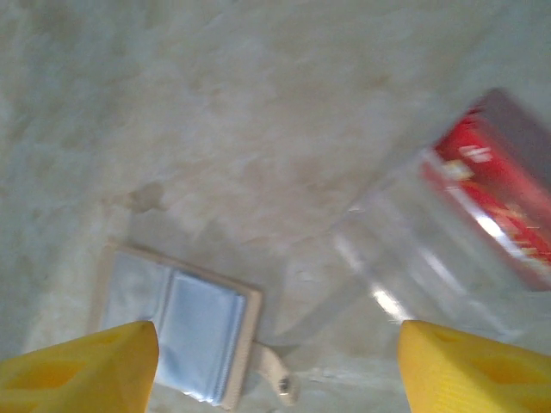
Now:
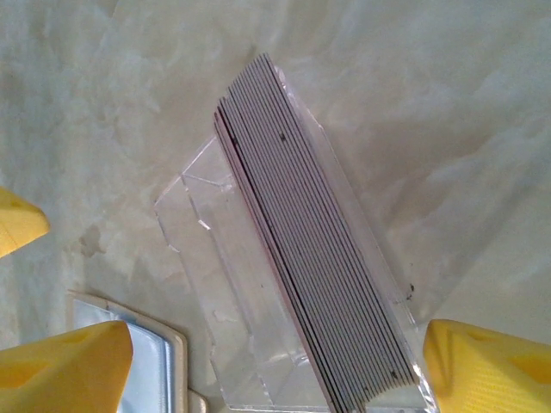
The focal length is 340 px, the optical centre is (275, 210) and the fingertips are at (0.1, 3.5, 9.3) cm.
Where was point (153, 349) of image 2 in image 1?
[220, 302]
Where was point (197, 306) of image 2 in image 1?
[279, 267]
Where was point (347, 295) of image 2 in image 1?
out of view
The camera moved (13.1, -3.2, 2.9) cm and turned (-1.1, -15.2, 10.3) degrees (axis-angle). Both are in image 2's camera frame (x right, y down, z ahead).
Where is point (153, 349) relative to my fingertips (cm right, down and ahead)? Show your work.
Same point in image 1: (220, 302)
Lens distortion: small
With the camera's turn undone = (220, 302) rotated by (1.1, 15.2, -10.3) degrees = (327, 295)
Disparity in x = 327 − 153 = 174 px
Pixels from centre = 327 − 275 = 52 px
Depth = (focal length × move right − pixels from centre × move ahead) ÷ disparity = (340 × 13.1 − 52 × 2.9) ÷ 174 = (4454 − 150.8) ÷ 174 = 4303.2 ÷ 174 = 24.7 cm
Right of the camera ≈ -9.0 cm
Down from the camera ≈ 10.3 cm
Offset = (right, down, depth) − fingertips = (-9.0, 10.3, 24.7) − (0.1, 3.5, 9.3) = (-9.1, 6.8, 15.4) cm
Between the fingers? no
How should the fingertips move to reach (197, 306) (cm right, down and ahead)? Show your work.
Same point in image 1: (279, 267)
Lens distortion: small
With the camera's turn undone = (279, 267) rotated by (1.1, 15.2, -10.3) degrees = (381, 253)
Disparity in x = 381 − 197 = 184 px
Pixels from centre = 381 − 275 = 106 px
Depth = (focal length × move right − pixels from centre × move ahead) ÷ disparity = (340 × 13.1 − 106 × 2.9) ÷ 184 = (4454 − 307.4) ÷ 184 = 4146.6 ÷ 184 = 22.5 cm
Right of the camera = (x − centre x) × depth ÷ focal length = (197 − 275) × 22.5 ÷ 340 = -5.2 cm
Down from the camera = (y − centre y) × depth ÷ focal length = (306 − 210) × 22.5 ÷ 340 = 6.4 cm
Offset = (right, down, depth) − fingertips = (-5.2, 6.4, 22.5) − (0.1, 3.5, 9.3) = (-5.3, 2.9, 13.2) cm
Between the fingers? no
